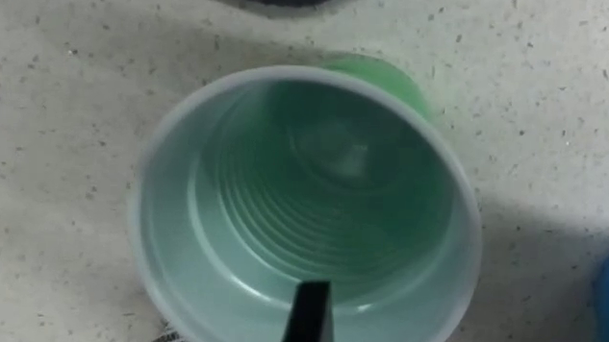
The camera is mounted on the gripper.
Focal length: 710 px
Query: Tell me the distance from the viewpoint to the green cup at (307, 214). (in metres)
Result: approx. 0.278 m
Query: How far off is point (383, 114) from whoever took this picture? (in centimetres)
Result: approx. 28.1 cm
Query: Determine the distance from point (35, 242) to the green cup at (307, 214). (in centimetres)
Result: approx. 14.1 cm
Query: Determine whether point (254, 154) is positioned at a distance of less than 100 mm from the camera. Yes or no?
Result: no
